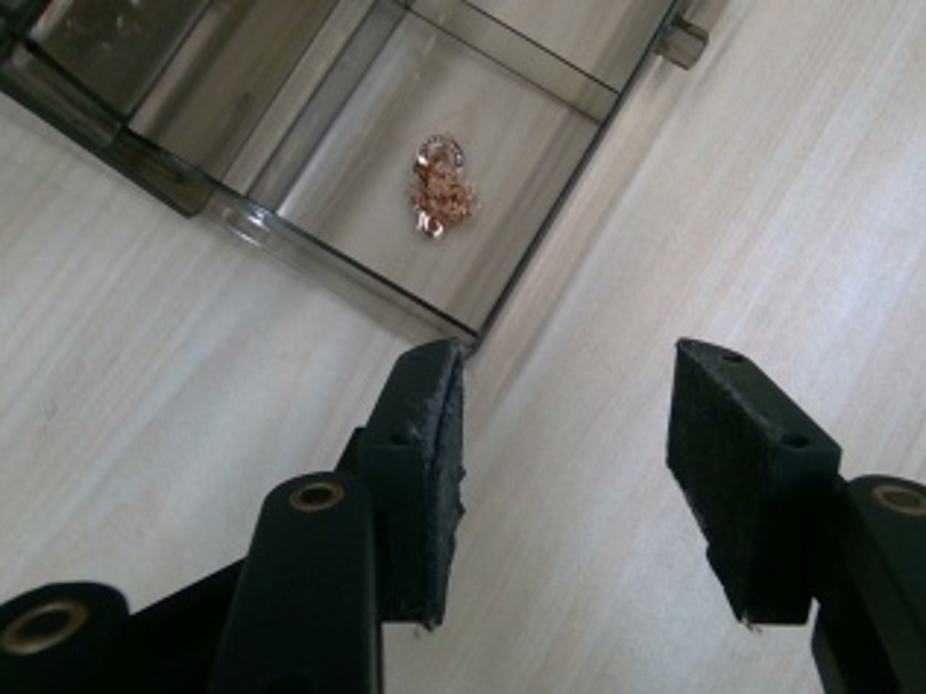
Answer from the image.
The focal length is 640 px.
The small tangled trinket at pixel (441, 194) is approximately 14 mm in width.
